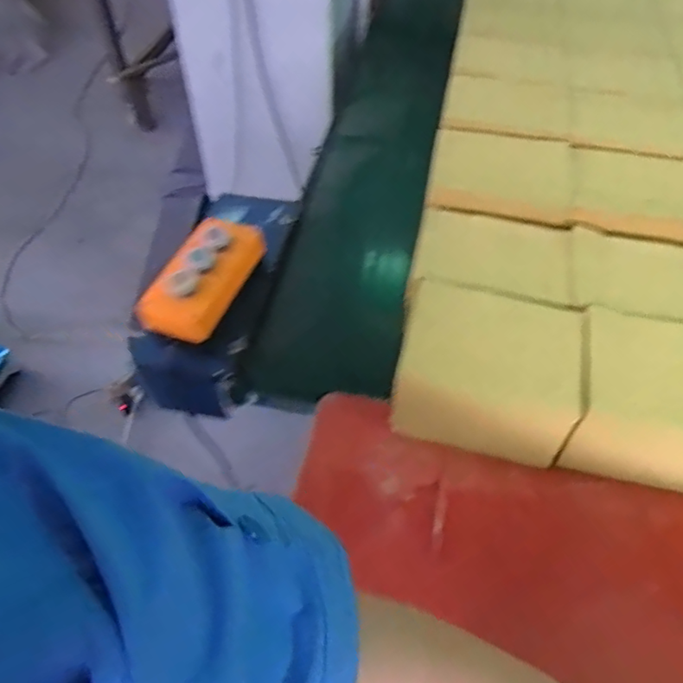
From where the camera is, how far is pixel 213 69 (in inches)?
45.20

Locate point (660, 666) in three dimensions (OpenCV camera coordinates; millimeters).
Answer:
(261, 266, 468)

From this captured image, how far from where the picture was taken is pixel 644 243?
623 mm

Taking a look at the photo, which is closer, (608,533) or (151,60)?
(608,533)

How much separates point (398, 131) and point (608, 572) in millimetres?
662

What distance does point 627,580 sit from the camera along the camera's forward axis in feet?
1.68

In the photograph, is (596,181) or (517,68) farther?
(517,68)

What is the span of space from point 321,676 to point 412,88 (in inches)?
32.56

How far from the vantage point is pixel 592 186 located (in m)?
0.66

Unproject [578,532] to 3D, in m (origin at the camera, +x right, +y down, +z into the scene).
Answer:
(0.223, 0.179, 0.537)

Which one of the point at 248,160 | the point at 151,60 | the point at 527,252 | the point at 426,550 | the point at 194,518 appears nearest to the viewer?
the point at 194,518

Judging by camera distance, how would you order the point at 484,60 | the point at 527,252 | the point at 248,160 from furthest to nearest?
the point at 248,160
the point at 484,60
the point at 527,252

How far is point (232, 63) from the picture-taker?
1106mm

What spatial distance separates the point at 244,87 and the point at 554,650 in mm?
1062

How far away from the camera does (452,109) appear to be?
75.4cm

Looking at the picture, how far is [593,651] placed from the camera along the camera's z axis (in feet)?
1.55

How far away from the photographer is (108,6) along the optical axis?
2.18 m

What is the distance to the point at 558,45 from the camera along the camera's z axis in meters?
0.84

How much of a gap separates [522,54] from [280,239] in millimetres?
446

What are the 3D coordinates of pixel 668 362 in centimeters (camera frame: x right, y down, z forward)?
(29.6, 1.9, 51.6)

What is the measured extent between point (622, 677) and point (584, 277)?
0.37 metres

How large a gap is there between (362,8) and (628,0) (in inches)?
19.55

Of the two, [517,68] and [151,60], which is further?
[151,60]
